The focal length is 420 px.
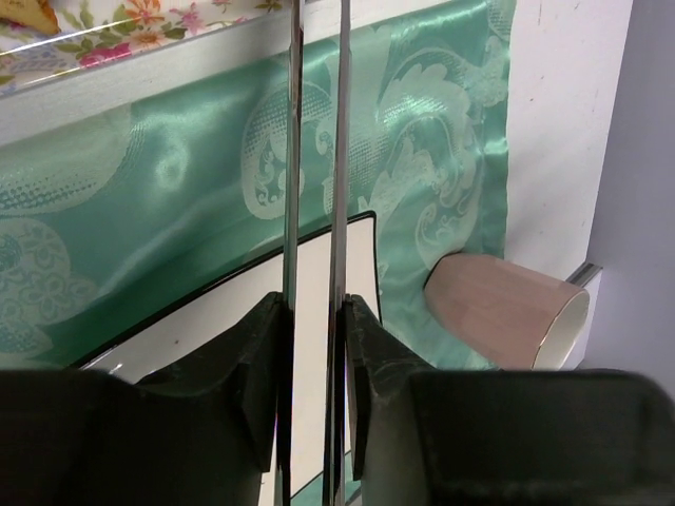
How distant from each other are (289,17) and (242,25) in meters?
0.028

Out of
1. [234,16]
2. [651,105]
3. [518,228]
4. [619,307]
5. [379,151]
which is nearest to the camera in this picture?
[234,16]

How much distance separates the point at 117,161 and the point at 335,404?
0.135 m

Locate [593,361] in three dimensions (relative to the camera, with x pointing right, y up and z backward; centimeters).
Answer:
(51.2, -20.2, -79.5)

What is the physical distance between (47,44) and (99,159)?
43mm

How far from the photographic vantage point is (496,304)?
1.020 feet

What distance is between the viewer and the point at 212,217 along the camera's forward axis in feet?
0.697

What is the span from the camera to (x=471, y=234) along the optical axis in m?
0.379

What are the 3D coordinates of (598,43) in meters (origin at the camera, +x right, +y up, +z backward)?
(0.276, 0.219, -0.419)

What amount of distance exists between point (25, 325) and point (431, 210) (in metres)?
0.272

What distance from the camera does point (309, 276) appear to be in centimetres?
25.8

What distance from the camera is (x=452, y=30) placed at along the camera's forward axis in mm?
275

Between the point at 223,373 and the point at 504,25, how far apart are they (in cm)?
33.6

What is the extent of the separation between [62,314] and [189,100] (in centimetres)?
11.1

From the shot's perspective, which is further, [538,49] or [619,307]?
[619,307]

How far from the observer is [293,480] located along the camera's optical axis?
1.068 feet

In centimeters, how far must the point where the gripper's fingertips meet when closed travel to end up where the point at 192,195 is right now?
9.2

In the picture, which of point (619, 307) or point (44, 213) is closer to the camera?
point (44, 213)

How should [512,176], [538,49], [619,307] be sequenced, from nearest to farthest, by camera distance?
[538,49], [512,176], [619,307]

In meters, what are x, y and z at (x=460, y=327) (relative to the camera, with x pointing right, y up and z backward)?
(0.107, -0.058, -0.339)

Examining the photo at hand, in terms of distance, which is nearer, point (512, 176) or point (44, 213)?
point (44, 213)

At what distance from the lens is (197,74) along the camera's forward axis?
18.8cm

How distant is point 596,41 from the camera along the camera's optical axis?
16.35 inches

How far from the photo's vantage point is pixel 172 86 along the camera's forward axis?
184 millimetres

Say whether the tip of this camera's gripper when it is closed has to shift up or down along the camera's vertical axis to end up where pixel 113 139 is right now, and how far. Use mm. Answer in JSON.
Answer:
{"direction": "up", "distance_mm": 66}

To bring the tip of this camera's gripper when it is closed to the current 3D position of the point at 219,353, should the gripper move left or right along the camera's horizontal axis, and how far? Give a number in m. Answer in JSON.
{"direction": "left", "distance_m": 0.018}

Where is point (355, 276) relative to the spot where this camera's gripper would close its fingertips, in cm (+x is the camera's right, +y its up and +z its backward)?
(2.3, 0.3, -13.4)
